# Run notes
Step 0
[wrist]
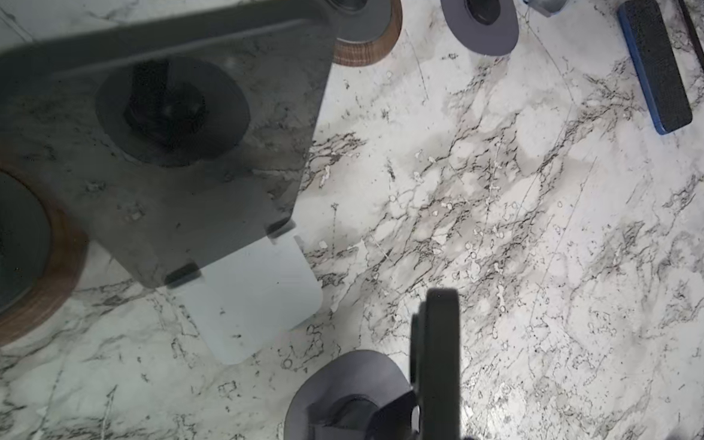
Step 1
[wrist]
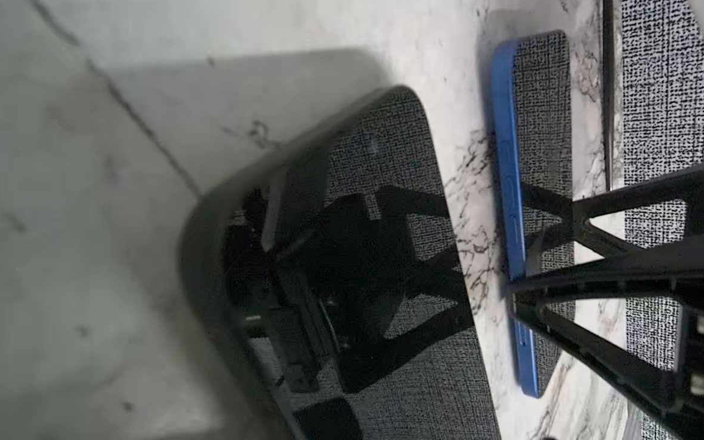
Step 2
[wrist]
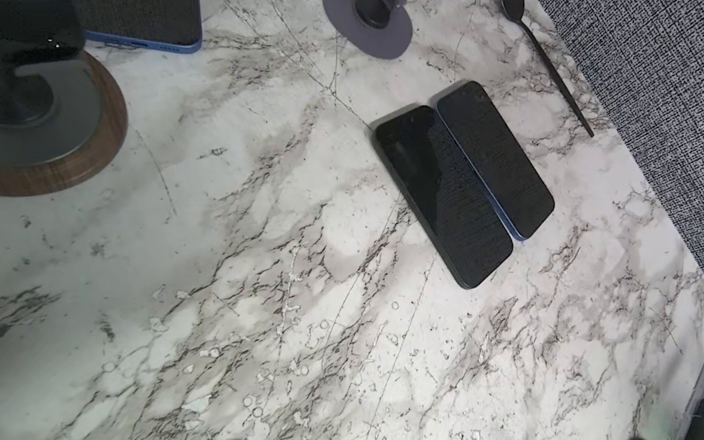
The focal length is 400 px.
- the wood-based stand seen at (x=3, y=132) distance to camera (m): 0.244
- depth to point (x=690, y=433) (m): 0.343
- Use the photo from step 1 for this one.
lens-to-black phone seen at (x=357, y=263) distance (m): 0.090
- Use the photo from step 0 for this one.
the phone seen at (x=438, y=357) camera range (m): 0.077
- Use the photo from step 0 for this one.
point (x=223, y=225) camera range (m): 0.185
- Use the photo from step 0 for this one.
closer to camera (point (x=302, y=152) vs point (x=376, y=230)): point (x=302, y=152)
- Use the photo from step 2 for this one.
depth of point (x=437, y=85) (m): 0.381
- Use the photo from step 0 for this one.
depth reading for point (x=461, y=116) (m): 0.320
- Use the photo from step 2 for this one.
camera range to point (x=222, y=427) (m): 0.237
